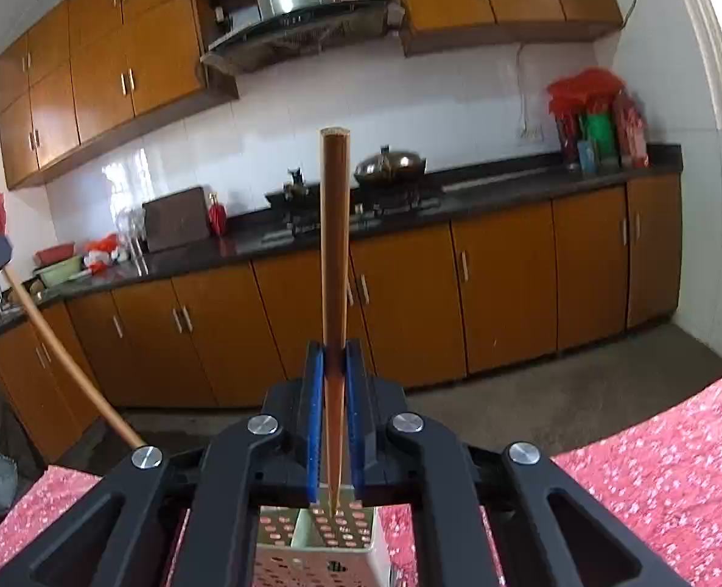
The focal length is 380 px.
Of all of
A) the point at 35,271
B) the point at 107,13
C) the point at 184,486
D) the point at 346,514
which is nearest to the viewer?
the point at 184,486

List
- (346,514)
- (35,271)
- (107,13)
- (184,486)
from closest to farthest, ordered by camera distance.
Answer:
(184,486), (346,514), (107,13), (35,271)

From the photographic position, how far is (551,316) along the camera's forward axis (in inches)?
57.04

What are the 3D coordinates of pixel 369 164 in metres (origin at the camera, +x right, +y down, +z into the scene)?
(0.038, -0.536, 1.504)

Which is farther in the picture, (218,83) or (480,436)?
(218,83)

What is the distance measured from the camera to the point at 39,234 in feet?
6.143

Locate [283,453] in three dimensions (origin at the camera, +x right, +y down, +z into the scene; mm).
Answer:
(-16, 36, 77)

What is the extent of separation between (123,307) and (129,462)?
1815 millimetres

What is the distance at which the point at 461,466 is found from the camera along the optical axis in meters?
0.068

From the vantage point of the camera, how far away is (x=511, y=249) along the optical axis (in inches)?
53.41

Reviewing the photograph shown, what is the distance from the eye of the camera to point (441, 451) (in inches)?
2.85

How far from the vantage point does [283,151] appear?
71.60 inches

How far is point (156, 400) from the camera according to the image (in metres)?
1.714

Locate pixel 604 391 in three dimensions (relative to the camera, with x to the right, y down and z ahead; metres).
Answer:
(0.982, 0.417, 1.249)

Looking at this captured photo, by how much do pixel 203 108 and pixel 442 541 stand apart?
2.079 m

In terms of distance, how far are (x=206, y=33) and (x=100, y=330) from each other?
1573 mm

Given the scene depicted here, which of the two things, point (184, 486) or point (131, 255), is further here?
point (131, 255)

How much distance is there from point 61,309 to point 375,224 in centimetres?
168.2

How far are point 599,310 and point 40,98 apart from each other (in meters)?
3.140

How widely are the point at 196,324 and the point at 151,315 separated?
240 millimetres

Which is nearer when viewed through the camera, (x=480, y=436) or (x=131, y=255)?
(x=480, y=436)

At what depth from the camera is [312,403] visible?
9.0 cm

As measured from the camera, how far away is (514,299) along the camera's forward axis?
1.427 meters
